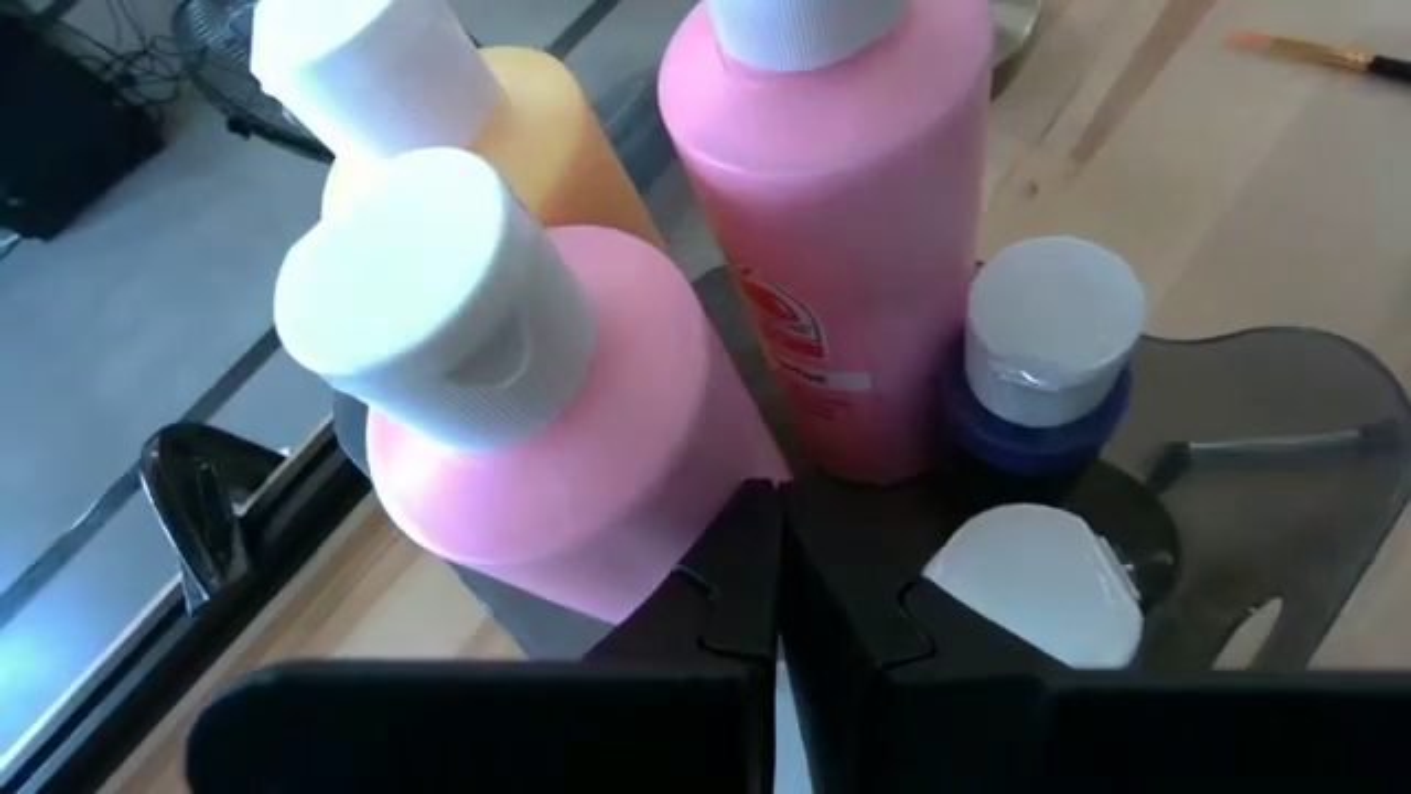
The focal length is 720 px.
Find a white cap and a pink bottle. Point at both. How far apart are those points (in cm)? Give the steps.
White cap: pixel (433, 312), depth ≈ 6.4 cm
Pink bottle: pixel (569, 440), depth ≈ 8.2 cm
Gap across the image ≈ 1.5 cm
Depth gap = 8.2 − 6.4 = 1.8 cm
Straight-line distance = √(gap across the image² + depth gap²) = √(1.5² + 1.8²) = 2.3 cm
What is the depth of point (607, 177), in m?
0.118
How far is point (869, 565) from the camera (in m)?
0.077
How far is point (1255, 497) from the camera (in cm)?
18.4
